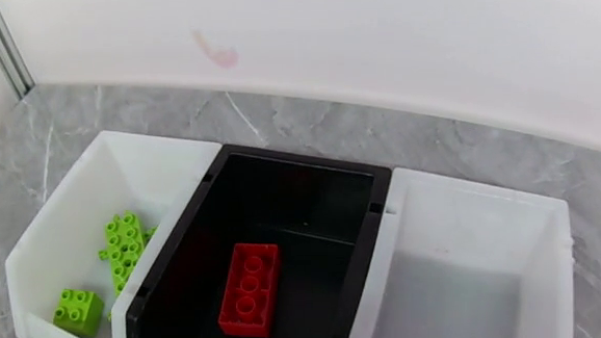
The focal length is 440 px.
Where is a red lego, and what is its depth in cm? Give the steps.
Position in the image: (247, 305)
Endpoints: (242, 336), (257, 244)
Size in the image = √((257 - 242)² + (336 - 244)²) = 93 px
Actual size ≈ 6.6 cm
Distance from the camera = focal length · actual size / size in the image = 440 · 6.6 / 93 = 31.2 cm
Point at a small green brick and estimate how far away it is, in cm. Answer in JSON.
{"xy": [80, 310], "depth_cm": 30.5}
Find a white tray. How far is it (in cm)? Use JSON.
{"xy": [464, 316], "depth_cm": 27.5}
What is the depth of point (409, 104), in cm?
44.0
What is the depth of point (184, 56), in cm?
51.1
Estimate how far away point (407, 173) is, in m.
0.264
